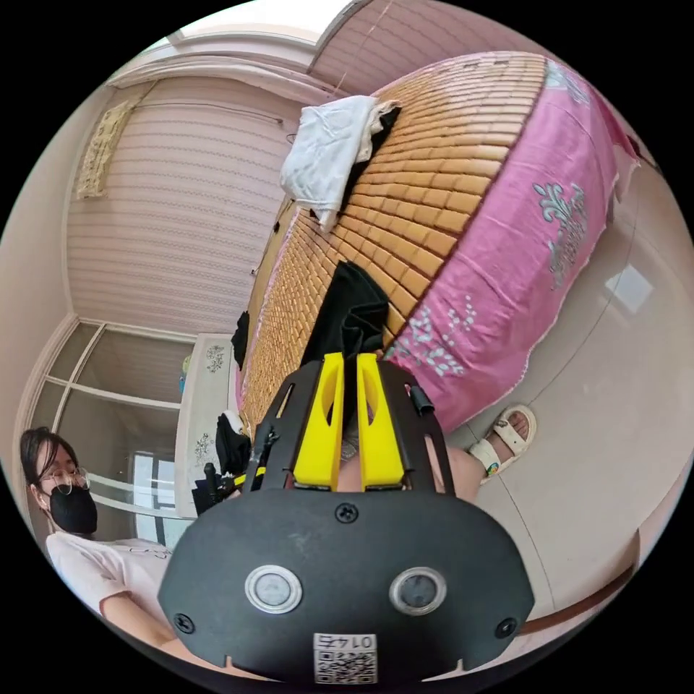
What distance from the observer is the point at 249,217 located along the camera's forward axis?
58.92 inches

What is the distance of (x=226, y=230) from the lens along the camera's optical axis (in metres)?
1.48

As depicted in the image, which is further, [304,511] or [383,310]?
[383,310]

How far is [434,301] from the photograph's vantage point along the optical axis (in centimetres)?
18.8

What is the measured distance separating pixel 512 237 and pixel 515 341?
0.13 m

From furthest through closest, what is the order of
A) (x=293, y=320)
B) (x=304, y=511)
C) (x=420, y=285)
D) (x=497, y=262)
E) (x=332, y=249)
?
(x=293, y=320)
(x=332, y=249)
(x=420, y=285)
(x=497, y=262)
(x=304, y=511)

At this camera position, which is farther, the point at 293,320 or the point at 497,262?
the point at 293,320

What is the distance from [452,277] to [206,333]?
99.70 inches

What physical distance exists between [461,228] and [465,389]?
0.571 feet

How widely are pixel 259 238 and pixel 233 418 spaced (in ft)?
5.34

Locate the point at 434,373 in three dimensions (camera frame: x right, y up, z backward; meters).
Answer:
(0.093, -0.021, -0.205)

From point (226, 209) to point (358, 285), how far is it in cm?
194.4

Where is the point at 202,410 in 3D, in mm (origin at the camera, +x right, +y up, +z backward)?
(-1263, -495, -1456)

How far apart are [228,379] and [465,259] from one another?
6.866ft

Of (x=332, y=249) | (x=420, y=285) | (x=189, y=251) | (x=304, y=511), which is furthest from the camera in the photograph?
(x=189, y=251)

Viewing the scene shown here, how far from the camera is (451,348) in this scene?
18.8cm

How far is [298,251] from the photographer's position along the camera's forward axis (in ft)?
2.15

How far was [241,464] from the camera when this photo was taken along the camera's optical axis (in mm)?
929

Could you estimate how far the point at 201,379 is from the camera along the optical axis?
5.354ft

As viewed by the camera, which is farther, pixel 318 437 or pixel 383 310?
pixel 383 310

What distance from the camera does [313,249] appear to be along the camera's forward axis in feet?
1.70

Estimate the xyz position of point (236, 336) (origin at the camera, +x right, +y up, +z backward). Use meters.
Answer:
(-1.114, 0.173, -1.846)

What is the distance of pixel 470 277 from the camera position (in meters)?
0.16
